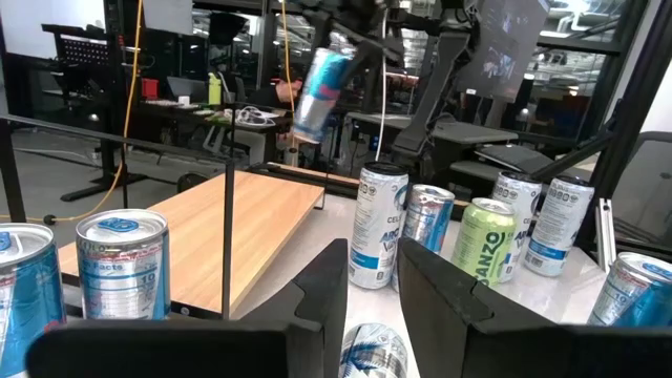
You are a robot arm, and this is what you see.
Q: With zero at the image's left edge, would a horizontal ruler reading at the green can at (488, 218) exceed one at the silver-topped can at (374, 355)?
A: Yes
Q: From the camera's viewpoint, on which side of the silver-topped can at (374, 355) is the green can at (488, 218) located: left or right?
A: Right
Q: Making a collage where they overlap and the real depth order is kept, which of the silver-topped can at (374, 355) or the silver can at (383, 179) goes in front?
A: The silver-topped can
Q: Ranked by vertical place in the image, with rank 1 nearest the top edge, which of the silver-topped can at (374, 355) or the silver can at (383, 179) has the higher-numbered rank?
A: The silver-topped can
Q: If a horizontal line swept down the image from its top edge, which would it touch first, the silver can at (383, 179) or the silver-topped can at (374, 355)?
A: The silver can
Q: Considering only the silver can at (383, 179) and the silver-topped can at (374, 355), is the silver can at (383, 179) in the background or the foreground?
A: The background
